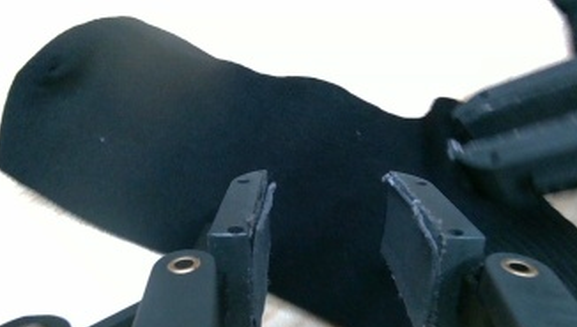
The sock at [314, 147] is at a depth of 12.7 cm.
The spot at pixel [23, 241] appears at a camera distance of 11.7 cm.
In this photo, of the spot at pixel [340, 66] and the spot at pixel [333, 198], the one closer to the camera is the spot at pixel [333, 198].
Between the spot at pixel [310, 46] and the spot at pixel [448, 161], the object deeper in the scene is the spot at pixel [310, 46].
The depth at the spot at pixel [114, 220] is 10.3 cm.
Looking through the camera, the spot at pixel [523, 62] is about 17.8 cm away.
